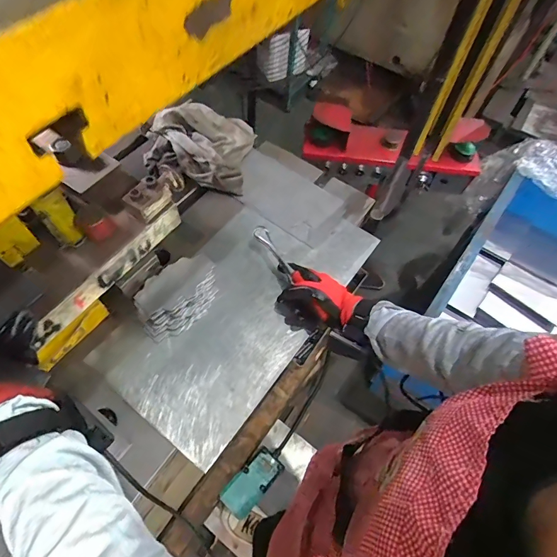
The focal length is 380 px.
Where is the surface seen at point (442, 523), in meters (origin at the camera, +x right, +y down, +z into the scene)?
(0.094, 0.140, 0.216)

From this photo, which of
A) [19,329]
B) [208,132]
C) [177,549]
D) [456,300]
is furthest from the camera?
[456,300]

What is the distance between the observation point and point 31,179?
24.0 centimetres

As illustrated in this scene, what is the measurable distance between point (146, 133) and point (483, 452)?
2.860 ft

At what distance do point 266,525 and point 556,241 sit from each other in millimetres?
1524

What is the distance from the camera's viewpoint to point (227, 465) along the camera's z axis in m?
1.20

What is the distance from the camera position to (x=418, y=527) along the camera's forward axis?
0.23 m

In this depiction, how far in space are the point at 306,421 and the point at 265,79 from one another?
76.76 inches

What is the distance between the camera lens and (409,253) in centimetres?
186.7

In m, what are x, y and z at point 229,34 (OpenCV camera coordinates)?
(-0.041, -0.204, 0.315)

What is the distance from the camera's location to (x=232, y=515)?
113.6 centimetres

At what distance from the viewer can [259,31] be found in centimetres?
34.5

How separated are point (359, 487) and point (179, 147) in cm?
68.1

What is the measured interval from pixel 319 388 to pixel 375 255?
740mm

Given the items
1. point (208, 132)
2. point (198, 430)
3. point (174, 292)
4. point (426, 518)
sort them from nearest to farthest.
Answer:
point (426, 518) → point (198, 430) → point (174, 292) → point (208, 132)

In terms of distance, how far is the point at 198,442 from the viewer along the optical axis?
54.2 centimetres

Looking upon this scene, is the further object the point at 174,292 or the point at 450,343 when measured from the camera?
the point at 174,292

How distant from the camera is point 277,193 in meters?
0.74

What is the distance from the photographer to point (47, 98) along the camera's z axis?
22.0 cm

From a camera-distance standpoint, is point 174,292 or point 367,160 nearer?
point 174,292

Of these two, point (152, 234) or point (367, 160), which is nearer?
point (152, 234)

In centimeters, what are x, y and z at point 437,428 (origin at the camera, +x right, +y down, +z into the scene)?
(11.5, 10.8, 27.3)

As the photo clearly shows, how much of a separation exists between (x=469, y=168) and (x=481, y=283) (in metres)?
0.49
